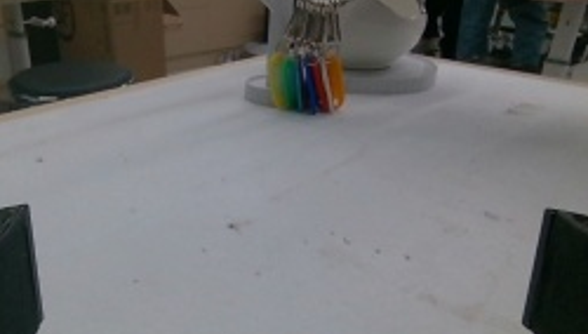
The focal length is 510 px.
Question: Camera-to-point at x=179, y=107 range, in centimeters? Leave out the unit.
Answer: 45.2

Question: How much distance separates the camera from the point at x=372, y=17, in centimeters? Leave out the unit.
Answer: 51.5

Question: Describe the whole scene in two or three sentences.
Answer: A mostly bare white tabletop with some small dark marks stretches away from the camera, with dark gripper jaws at the left and right edges. At the far side, a bunch of brightly coloured tags with metal clips hangs in front of a rounded white object on a pale base. Behind the table are cardboard boxes, a dark round stool and part of a person's legs.

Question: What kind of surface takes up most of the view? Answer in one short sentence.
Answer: It is a white tabletop with a few small marks and specks.

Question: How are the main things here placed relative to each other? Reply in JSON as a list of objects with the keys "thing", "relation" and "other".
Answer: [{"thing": "coloured tags", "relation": "in front of", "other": "rounded white object"}, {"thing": "rounded white object", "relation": "on", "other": "pale base"}, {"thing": "pale base", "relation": "on", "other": "white table"}, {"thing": "dark round stool", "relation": "in front of", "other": "cardboard boxes"}]

